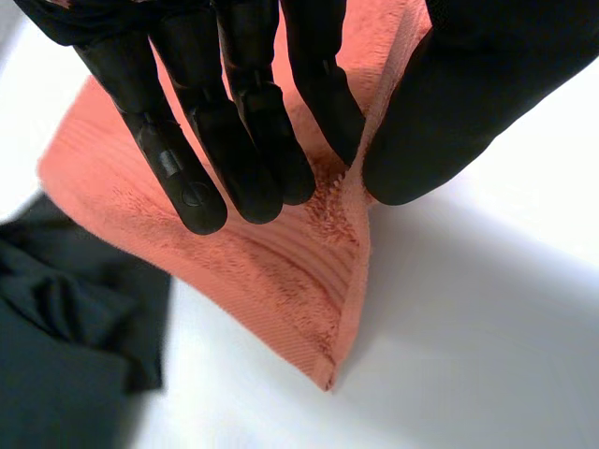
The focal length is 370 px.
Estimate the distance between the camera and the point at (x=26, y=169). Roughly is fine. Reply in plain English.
From where the picture was taken, the point at (x=26, y=169) is about 50 cm away.

